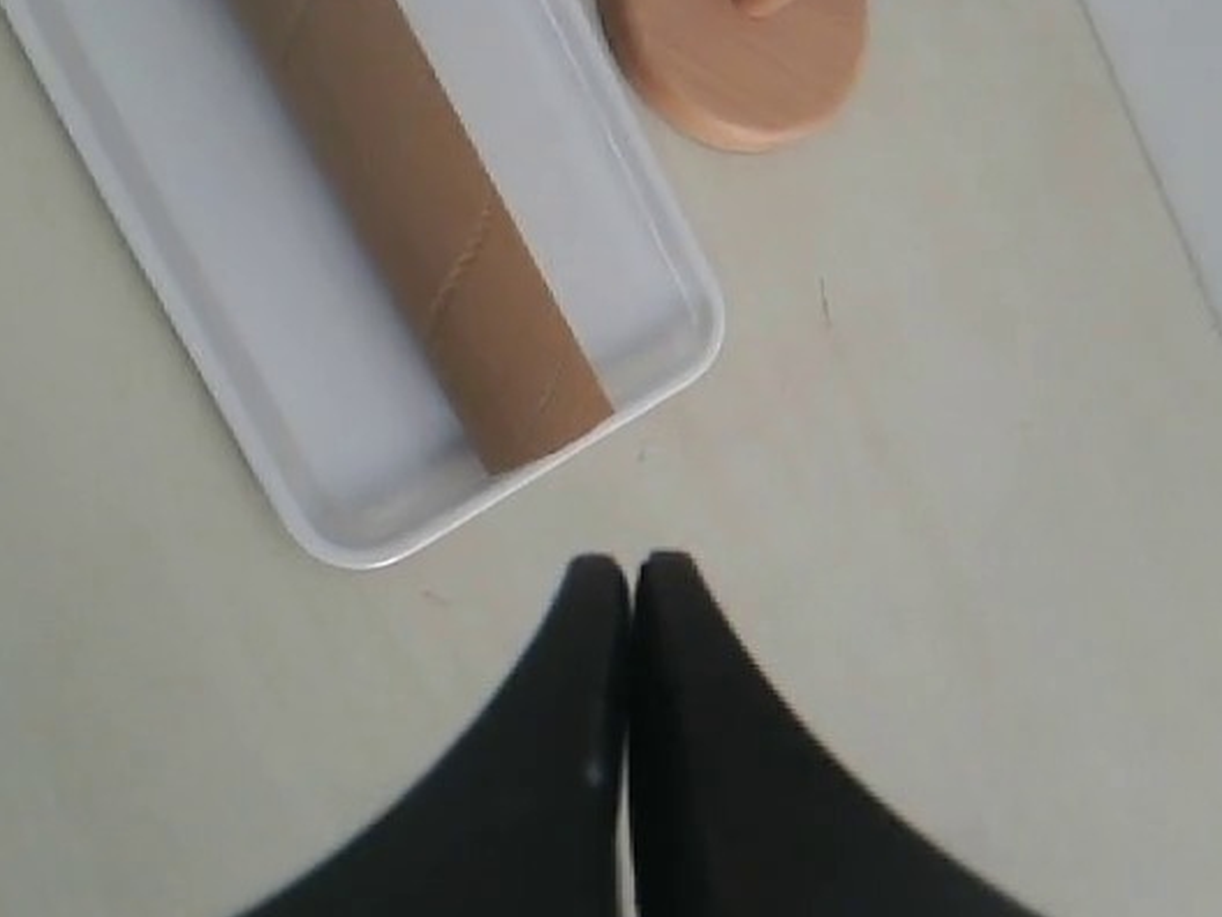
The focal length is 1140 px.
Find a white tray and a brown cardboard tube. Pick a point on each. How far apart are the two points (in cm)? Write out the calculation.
White tray: at (207, 265), depth ≈ 39.4 cm
Brown cardboard tube: at (380, 147), depth ≈ 37.0 cm
Offset across the image ≈ 7.5 cm
Depth offset = 39.4 - 37.0 = 2.4 cm
Distance = sqrt(offset across the image^2 + depth offset^2) = sqrt(7.5^2 + 2.4^2) = 7.9 cm
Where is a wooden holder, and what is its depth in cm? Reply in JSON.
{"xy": [737, 28], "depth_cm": 48.8}
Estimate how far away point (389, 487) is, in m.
0.411
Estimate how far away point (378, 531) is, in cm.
40.5
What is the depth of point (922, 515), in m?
0.521
